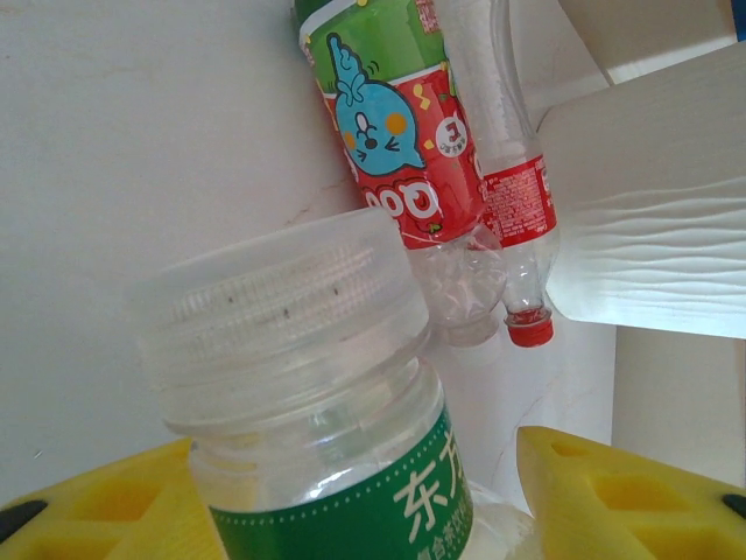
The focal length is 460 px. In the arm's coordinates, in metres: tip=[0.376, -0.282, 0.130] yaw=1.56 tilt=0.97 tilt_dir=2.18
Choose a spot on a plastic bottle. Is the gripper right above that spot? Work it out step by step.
Plastic bottle: pixel (283, 338)
Where the gripper would land: (151, 390)
Gap right in the image ≈ -0.037 m, ignoring height (the point only appears right of the landing spot because of the viewpoint)
Gap up in the image ≈ 0.026 m
Image right, in the arm's axes = (cos(yaw), sin(yaw)) = (cos(1.56), sin(1.56)) = (0.011, 1.000)
Image up, in the arm's axes = (-sin(yaw), cos(yaw)) = (-1.000, 0.011)
Move = gap right * image right + gap up * image up = -0.037 * (0.011, 1.000) + 0.026 * (-1.000, 0.011) = (-0.026, -0.037) m
New position = tip + move = (0.376, -0.282) + (-0.026, -0.037) = (0.350, -0.319) m
Distance to move = sqrt((-0.026)^2 + (-0.037)^2) = 0.045 m
Lined up (within 0.02 m)? 0.045 >= 0.02, so no
